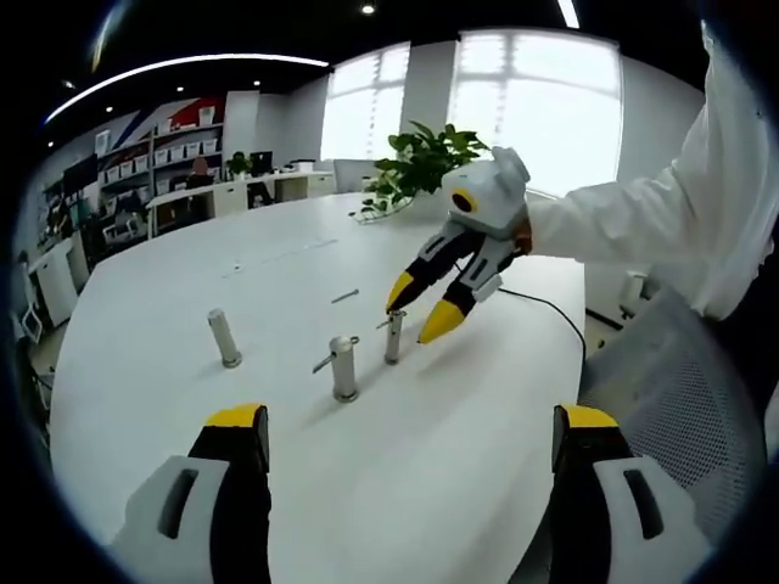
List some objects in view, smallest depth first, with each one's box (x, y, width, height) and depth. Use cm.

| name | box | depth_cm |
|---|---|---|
| silver metal cylinder | [330, 336, 29, 67] | 19.9 |
| silver metal cylinder | [208, 309, 34, 60] | 22.8 |
| silver metal cylinder | [385, 310, 20, 55] | 24.8 |
| green potted plant | [360, 122, 129, 96] | 77.3 |
| gray mesh chair | [332, 159, 47, 34] | 158.2 |
| white desk | [146, 170, 186, 70] | 208.1 |
| green potted plant | [226, 151, 26, 28] | 235.5 |
| computer monitor | [250, 151, 23, 25] | 280.1 |

